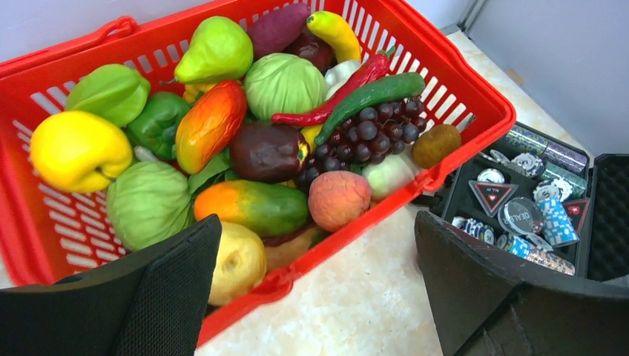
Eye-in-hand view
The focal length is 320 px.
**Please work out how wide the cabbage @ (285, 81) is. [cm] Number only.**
9.3

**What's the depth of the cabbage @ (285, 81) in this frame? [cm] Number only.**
36.1

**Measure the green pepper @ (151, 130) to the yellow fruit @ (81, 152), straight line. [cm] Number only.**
7.3

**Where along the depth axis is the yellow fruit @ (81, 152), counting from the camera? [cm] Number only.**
28.3

